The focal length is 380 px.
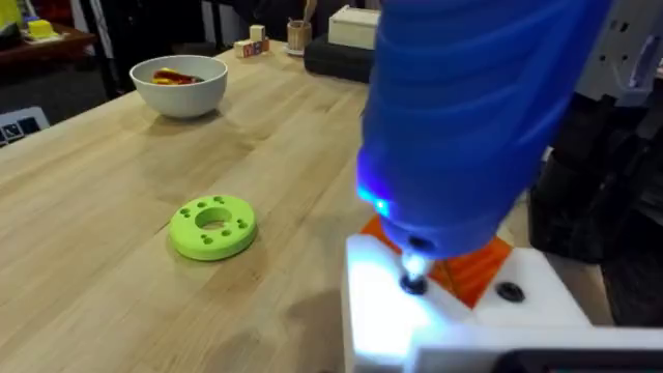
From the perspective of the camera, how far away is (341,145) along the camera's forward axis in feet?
1.92

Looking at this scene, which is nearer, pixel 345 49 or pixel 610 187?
pixel 610 187

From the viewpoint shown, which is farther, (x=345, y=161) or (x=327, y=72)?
(x=327, y=72)

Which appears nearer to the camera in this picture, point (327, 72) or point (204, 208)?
point (204, 208)

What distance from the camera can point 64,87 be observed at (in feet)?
9.57

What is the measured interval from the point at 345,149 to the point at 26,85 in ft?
11.11

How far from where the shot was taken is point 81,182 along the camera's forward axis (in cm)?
47.5

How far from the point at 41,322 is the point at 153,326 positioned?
93mm

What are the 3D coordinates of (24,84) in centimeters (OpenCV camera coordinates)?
(-235.3, -81.9, 291.6)

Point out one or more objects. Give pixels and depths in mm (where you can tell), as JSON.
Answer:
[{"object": "white bowl", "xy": [179, 84], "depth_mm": 618}, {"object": "holder", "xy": [457, 310]}]

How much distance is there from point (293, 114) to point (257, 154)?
0.494 ft

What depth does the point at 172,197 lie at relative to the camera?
46.0cm

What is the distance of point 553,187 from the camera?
0.44 metres

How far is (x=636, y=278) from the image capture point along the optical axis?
1.213ft

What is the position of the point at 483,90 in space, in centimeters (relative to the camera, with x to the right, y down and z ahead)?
(3.0, -1.9, 7.2)

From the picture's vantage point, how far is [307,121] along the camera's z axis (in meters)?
0.65

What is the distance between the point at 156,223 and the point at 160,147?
0.17m

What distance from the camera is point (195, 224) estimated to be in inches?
15.46
